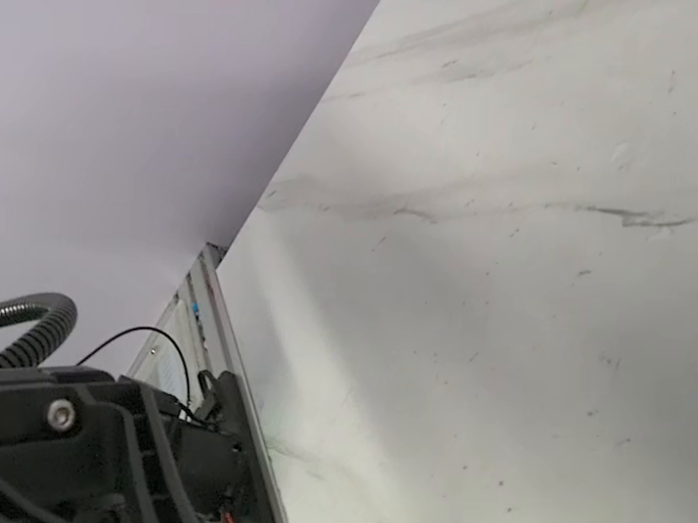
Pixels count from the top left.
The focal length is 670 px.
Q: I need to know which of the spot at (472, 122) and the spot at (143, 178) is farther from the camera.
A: spot at (143, 178)
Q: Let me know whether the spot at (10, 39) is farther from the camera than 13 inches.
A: yes
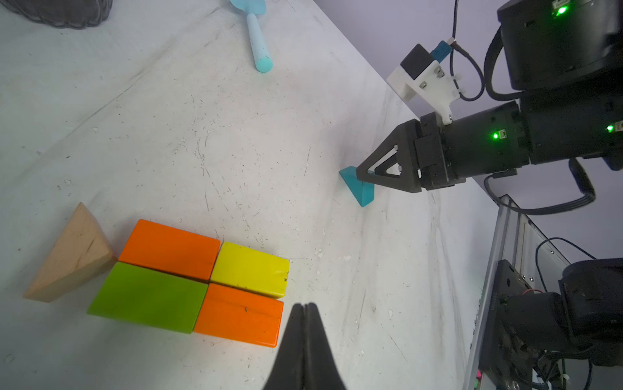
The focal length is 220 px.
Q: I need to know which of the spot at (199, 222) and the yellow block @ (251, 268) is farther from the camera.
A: spot at (199, 222)
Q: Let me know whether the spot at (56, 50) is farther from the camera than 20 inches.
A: no
